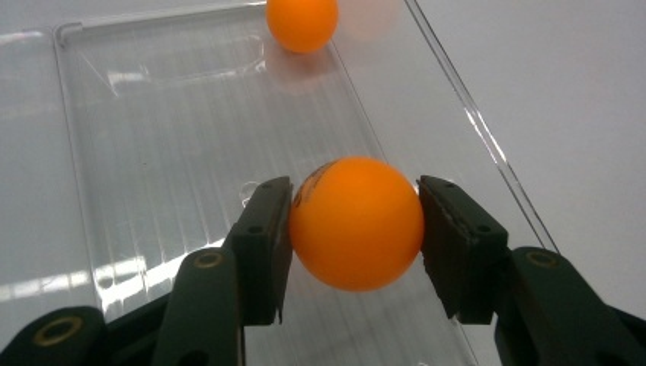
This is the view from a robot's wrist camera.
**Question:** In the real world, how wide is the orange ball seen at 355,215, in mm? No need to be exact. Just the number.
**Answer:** 36

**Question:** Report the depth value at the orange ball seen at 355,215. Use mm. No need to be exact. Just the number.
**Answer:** 82

